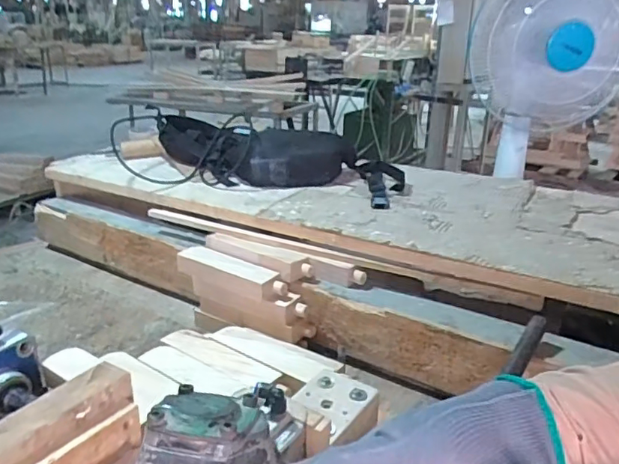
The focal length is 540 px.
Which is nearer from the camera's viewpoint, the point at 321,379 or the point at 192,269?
the point at 321,379

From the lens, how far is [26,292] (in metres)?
1.027

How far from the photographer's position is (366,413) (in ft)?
1.878

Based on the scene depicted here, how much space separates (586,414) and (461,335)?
40.9 centimetres

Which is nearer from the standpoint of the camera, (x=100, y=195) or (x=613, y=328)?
(x=613, y=328)

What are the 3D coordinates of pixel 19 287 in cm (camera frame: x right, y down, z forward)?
(-55.6, 10.7, 103.1)

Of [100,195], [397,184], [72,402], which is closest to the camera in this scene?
[72,402]

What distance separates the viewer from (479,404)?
277 millimetres

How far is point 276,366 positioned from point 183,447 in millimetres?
441

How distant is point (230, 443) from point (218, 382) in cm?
42.5

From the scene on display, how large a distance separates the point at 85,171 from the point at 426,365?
877 mm

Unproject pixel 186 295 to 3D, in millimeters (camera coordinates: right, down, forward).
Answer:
(-229, 118, 1000)

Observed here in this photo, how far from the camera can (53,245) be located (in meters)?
1.239

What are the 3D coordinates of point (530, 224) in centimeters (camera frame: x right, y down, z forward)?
(34.6, -1.1, 84.1)

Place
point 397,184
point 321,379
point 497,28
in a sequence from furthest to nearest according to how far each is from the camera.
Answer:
point 497,28 > point 397,184 > point 321,379

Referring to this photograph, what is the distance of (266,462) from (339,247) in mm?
572

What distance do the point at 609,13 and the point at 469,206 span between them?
1.414 meters

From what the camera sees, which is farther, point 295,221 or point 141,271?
point 141,271

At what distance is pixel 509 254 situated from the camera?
2.384ft

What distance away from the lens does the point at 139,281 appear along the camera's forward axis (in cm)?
107.4

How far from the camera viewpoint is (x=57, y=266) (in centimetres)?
115.3

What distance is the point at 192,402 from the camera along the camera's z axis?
0.272 metres

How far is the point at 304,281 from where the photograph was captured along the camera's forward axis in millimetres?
820
